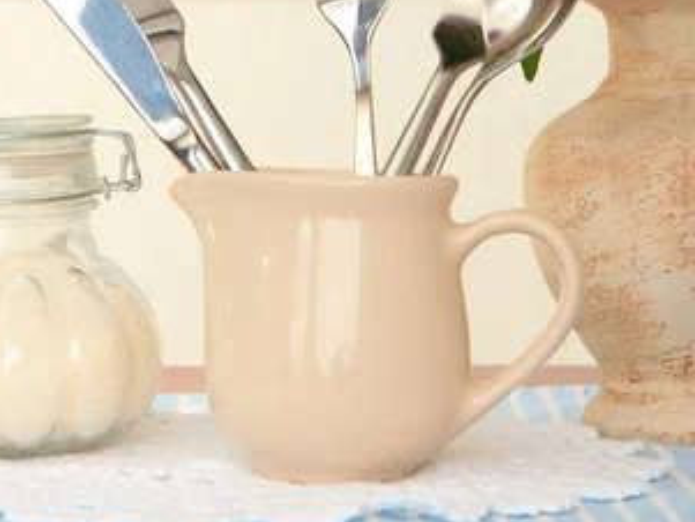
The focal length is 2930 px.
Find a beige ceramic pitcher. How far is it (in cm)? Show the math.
Location: (349, 315)
Edges: (206, 269), (525, 375)
Size in the image = √((525 - 206)² + (375 - 269)²) = 336 px
Physical size ≈ 11.6 cm
Depth = focal length × physical size / size in the image = 2930 × 11.6 / 336 = 101.2 cm
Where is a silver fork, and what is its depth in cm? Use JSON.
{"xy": [144, 3], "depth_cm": 111.7}
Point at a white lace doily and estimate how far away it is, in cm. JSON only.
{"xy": [229, 493], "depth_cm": 101.4}
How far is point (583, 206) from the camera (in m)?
1.09
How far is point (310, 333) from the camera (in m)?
1.01
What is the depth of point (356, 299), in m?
1.01
